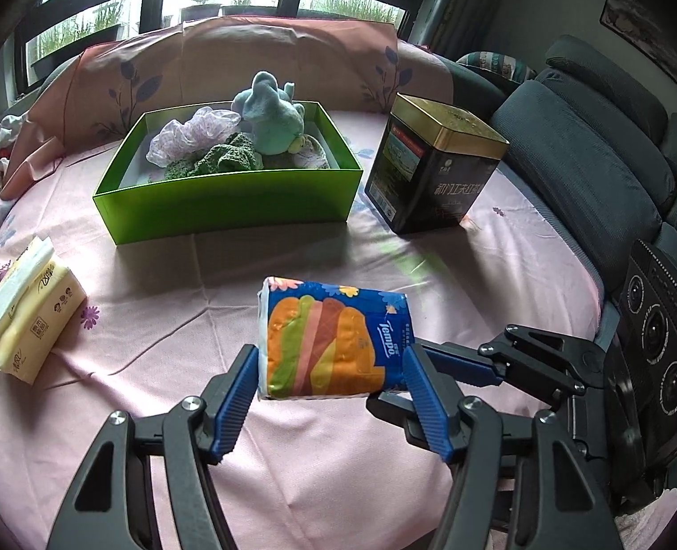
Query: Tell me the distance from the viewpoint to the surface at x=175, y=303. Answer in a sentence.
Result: The range from the camera to the surface at x=175, y=303 is 8.2 in.
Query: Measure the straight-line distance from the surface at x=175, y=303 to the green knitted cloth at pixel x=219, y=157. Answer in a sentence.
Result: The surface at x=175, y=303 and the green knitted cloth at pixel x=219, y=157 are 5.6 in apart.
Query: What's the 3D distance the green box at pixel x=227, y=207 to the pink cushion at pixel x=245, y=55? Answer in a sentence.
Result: The distance from the green box at pixel x=227, y=207 to the pink cushion at pixel x=245, y=55 is 16.6 in.
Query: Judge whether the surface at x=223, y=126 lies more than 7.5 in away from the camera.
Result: yes
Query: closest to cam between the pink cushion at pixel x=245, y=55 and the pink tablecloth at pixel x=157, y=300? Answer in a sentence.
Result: Of the pink cushion at pixel x=245, y=55 and the pink tablecloth at pixel x=157, y=300, the shallower in depth is the pink tablecloth.
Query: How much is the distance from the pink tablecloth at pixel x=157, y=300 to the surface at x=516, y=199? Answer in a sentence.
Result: Measured in 3D, the distance from the pink tablecloth at pixel x=157, y=300 to the surface at x=516, y=199 is 27.3 in.
